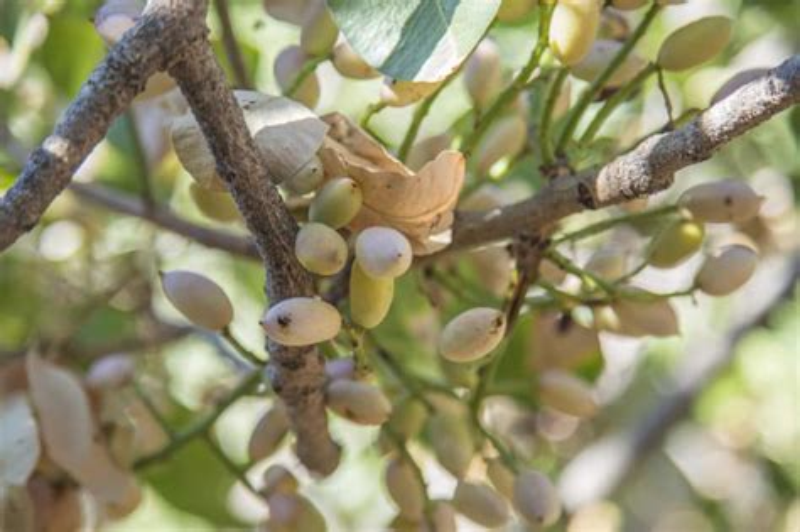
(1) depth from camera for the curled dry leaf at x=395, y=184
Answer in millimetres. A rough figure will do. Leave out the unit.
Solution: 568
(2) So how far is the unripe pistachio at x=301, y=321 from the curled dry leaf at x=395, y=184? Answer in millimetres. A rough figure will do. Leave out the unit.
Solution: 43
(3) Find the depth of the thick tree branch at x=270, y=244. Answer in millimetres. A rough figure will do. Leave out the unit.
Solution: 552
